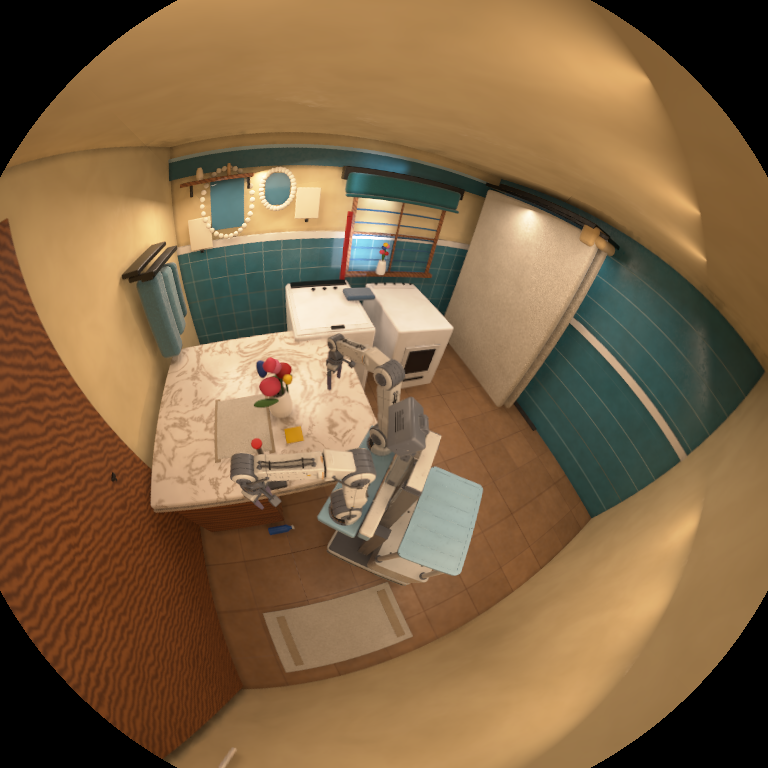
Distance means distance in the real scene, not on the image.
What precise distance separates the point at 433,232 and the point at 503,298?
4.339 feet

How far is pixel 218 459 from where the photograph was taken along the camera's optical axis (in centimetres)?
129.4

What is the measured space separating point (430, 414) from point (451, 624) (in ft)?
7.38

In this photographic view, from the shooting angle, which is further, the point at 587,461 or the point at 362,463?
the point at 587,461

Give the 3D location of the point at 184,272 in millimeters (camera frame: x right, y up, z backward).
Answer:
(-2260, 1263, -2187)

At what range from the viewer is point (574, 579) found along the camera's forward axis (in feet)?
3.81

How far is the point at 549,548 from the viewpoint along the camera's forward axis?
2013 millimetres

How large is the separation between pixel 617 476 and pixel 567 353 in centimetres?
157.4

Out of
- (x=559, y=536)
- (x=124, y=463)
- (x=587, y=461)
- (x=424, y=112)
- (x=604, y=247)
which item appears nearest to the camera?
(x=424, y=112)

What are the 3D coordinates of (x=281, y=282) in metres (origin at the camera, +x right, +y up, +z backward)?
(-1.241, 1.229, -2.856)

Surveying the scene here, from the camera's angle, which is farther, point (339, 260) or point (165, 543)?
point (339, 260)

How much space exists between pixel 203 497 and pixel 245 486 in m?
0.99

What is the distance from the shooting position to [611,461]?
6.821ft

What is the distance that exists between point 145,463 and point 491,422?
11.548 feet

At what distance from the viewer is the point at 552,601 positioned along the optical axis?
1066 mm

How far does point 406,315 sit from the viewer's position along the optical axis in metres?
2.71

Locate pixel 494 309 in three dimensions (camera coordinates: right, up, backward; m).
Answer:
(1.364, 0.920, -2.963)

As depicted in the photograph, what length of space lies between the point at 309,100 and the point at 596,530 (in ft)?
12.97

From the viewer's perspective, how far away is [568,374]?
2580 millimetres

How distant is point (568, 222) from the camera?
1.75 metres

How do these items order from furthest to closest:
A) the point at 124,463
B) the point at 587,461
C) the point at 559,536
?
the point at 587,461
the point at 559,536
the point at 124,463

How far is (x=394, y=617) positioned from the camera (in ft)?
4.87

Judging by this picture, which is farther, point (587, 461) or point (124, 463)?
point (587, 461)
